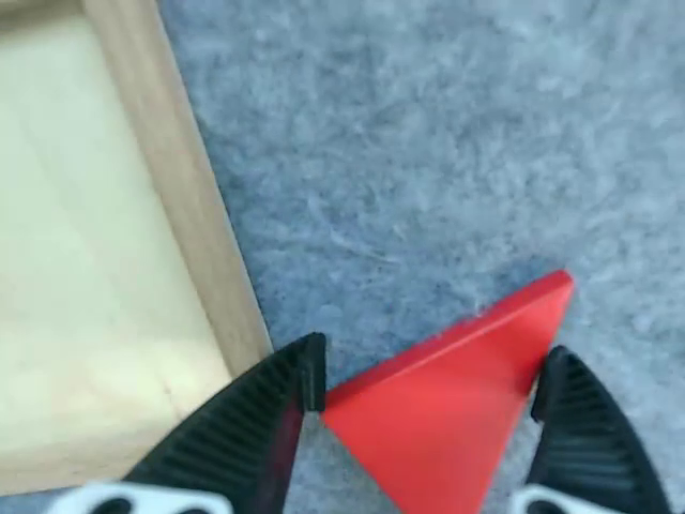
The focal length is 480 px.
(1) camera to point 411,18 distance pls
I need it in centimetres. Use a full sentence.
Solution: From where the picture was taken, point 411,18 is about 9.4 centimetres away.
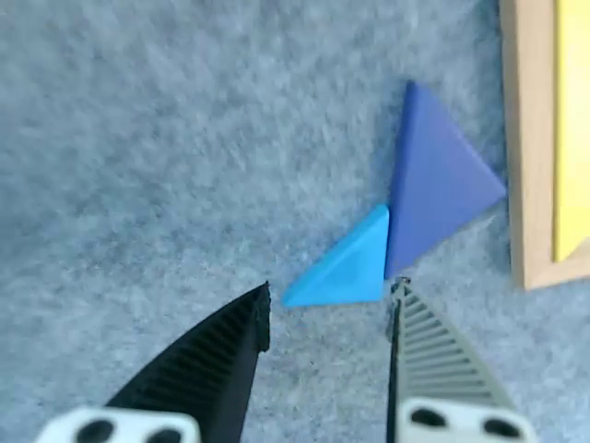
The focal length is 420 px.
(2) camera to the dark blue triangle at 433,180 distance pls
I need it in centimetres. Use a full sentence.
Solution: From where the picture was taken, the dark blue triangle at 433,180 is about 12.9 centimetres away.
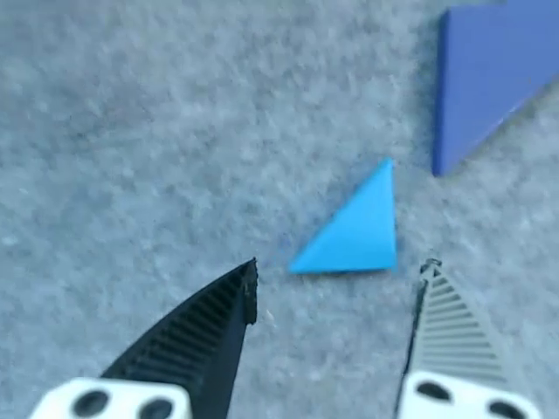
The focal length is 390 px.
(3) camera to the small light blue triangle at 354,235 distance pls
I need it in centimetres. Use a full sentence.
Solution: From where the picture was taken, the small light blue triangle at 354,235 is about 12.8 centimetres away.
